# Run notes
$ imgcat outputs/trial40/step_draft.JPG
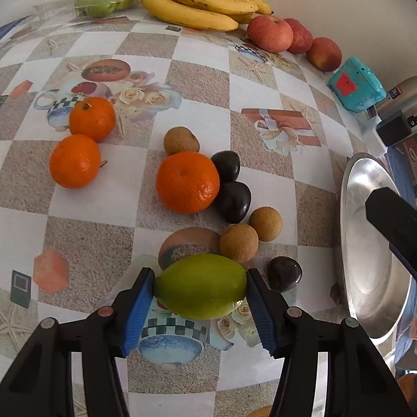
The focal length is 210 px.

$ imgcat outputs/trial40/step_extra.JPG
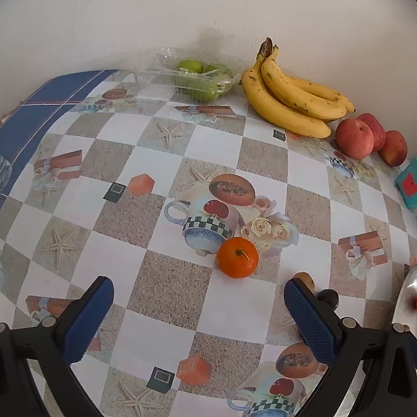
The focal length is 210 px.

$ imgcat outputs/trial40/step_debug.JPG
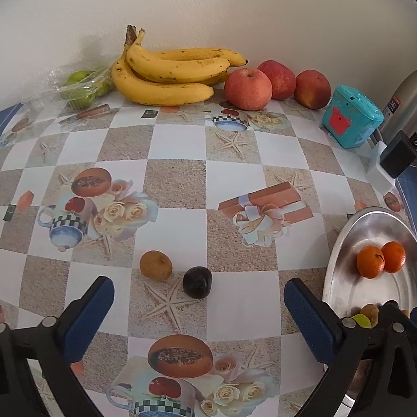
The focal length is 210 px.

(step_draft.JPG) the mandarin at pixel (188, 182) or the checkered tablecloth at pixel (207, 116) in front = the mandarin
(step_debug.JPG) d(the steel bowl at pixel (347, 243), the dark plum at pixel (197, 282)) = 0.168 metres
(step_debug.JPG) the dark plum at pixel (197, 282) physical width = 0.023 metres
